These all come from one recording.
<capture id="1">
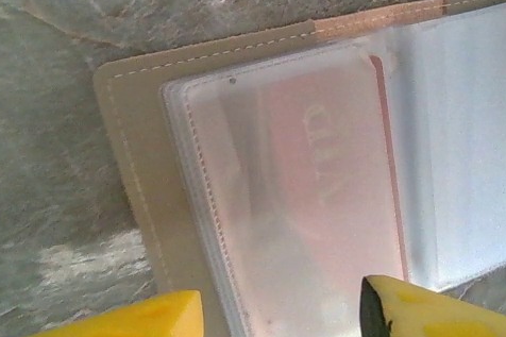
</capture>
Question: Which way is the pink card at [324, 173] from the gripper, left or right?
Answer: Right, no doubt.

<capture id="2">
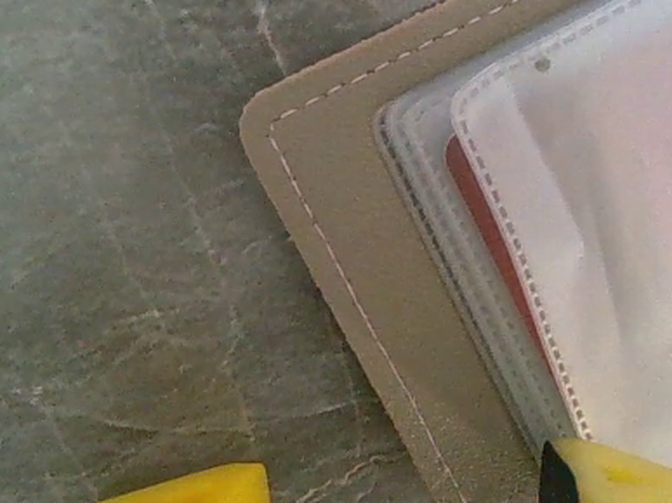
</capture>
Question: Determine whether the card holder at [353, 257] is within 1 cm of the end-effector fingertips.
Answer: No

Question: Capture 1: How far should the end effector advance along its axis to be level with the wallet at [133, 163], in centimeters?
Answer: 2.9 cm ahead.

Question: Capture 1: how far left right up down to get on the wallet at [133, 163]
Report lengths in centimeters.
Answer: Slide 4.0 cm left and 1.8 cm up.

